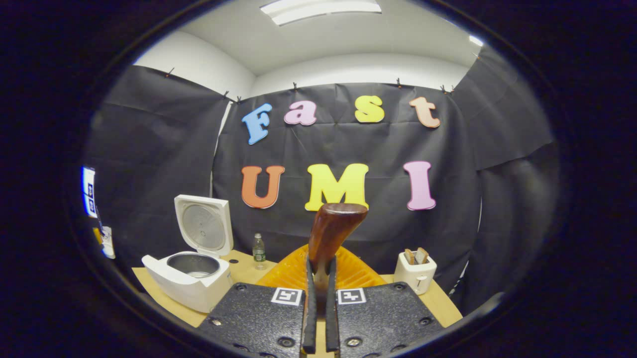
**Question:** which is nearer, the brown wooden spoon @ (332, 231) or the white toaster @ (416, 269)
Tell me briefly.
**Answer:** The nearer one is the brown wooden spoon.

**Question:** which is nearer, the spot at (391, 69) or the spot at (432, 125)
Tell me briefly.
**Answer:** The nearer one is the spot at (432, 125).

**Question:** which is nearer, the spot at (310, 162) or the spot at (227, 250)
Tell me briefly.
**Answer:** The nearer one is the spot at (227, 250).

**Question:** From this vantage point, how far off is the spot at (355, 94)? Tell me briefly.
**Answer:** Estimated at 0.994 meters.

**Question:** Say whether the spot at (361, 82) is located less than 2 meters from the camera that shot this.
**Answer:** yep

